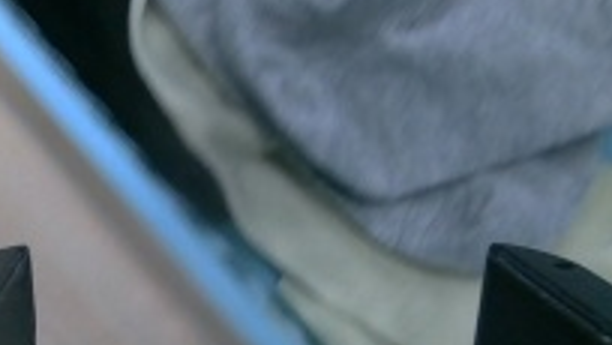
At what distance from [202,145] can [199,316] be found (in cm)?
5.9

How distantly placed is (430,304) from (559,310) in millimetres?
113

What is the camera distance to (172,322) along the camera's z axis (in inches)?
8.15

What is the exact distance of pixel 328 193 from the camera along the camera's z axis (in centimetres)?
19.5

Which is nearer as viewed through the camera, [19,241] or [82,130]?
[82,130]

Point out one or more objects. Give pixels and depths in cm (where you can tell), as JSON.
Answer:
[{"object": "pale yellow sock", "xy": [379, 283], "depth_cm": 19.4}, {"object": "blue basket", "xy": [223, 271]}, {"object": "grey sock", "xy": [418, 52], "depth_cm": 19.7}]

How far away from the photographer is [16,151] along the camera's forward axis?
213 mm

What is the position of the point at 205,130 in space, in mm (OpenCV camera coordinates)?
(-29, -12, 185)

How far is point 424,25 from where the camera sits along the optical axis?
0.201m

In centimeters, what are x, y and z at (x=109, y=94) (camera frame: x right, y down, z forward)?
(-5.9, -2.4, 19.4)

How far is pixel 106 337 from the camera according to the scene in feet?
0.672

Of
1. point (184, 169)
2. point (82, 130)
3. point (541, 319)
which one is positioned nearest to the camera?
point (541, 319)

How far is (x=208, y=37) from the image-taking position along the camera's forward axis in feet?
0.627

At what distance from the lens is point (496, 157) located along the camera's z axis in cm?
19.6

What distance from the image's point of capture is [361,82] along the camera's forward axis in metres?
0.199

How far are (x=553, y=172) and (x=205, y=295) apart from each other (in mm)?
110

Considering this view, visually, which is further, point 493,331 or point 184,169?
point 184,169
